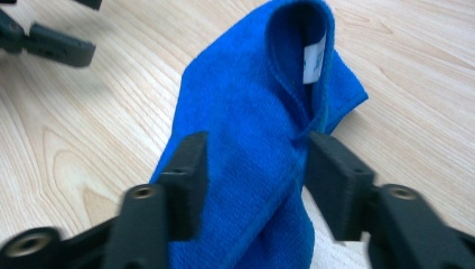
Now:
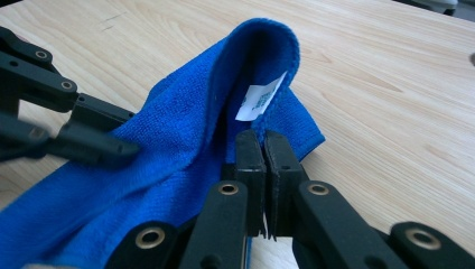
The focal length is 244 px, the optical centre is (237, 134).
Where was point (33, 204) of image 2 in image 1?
moved
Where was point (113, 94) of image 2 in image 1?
[158, 60]
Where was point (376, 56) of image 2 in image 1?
[448, 27]
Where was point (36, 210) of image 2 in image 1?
moved
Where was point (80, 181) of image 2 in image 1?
moved
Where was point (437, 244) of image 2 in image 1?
on the gripper
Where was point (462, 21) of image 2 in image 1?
out of view
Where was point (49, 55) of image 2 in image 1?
moved
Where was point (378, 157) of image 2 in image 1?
[441, 143]
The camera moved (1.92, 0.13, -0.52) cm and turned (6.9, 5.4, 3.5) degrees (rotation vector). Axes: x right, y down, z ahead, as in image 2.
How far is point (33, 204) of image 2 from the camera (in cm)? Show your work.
Same point in image 1: it moved, so can't triangulate
Depth ≈ 13.6 cm
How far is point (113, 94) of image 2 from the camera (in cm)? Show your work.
Same point in image 1: (158, 60)
Lens distortion: small
With the camera's turn undone = (158, 60) rotated by (-6.9, -5.4, -3.5) degrees = (131, 95)
Shift in x = 131 − 113 = 18 px
Pixels from centre = 131 − 237 = -106 px
Depth = (focal length × move right − pixels from centre × move ahead) / shift = (244 × 1.92 − (-106) × (-0.52)) / 18 = (468.48 − 55.12) / 18 = 413.36 / 18 = 23.0 cm
